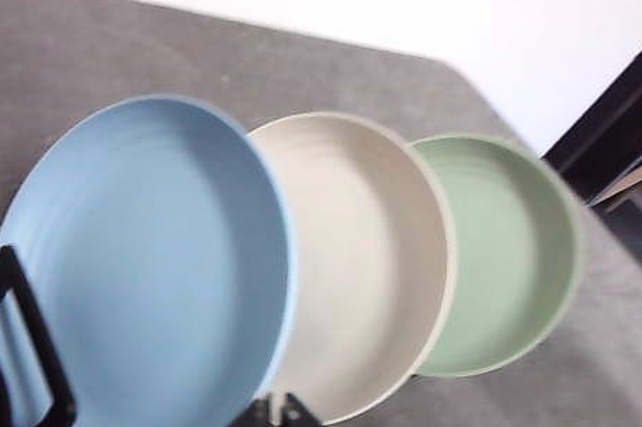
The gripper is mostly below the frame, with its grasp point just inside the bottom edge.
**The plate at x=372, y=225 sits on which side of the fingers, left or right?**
right

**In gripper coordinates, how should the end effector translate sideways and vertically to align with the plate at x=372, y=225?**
right by 6.1cm; down by 3.3cm

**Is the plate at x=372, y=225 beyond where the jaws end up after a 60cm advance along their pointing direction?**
no

